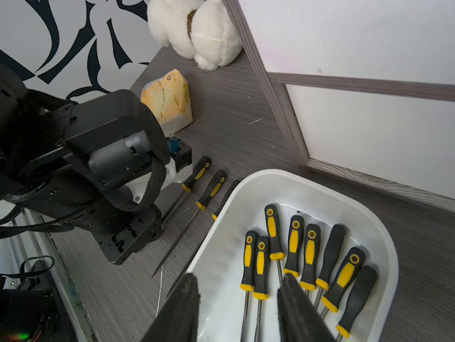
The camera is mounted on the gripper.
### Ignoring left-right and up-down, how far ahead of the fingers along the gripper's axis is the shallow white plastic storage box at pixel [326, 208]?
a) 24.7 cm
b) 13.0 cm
b) 13.0 cm

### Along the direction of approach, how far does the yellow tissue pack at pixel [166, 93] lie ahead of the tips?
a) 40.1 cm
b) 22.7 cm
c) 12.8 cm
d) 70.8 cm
a) 40.1 cm

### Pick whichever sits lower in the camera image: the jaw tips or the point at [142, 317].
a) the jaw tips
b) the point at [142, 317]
b) the point at [142, 317]

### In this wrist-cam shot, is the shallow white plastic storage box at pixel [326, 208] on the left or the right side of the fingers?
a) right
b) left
a) right

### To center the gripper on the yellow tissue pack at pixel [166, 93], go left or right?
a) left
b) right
a) left

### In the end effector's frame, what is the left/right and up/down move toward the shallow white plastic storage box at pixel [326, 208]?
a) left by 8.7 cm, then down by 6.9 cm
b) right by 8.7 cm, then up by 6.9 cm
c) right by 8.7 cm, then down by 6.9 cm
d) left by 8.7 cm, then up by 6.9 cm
c) right by 8.7 cm, then down by 6.9 cm

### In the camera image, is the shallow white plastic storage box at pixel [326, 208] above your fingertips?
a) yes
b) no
a) yes

